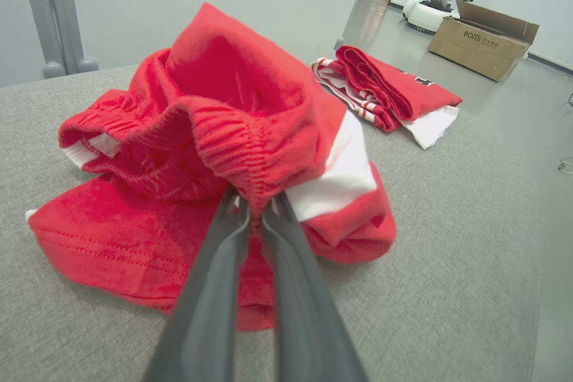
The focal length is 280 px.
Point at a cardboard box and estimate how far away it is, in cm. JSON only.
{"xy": [483, 40], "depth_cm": 196.8}
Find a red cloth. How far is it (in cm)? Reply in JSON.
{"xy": [408, 95], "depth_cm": 34.0}
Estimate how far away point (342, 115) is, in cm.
13.2
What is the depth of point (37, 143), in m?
0.205
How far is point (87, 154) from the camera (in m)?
0.173
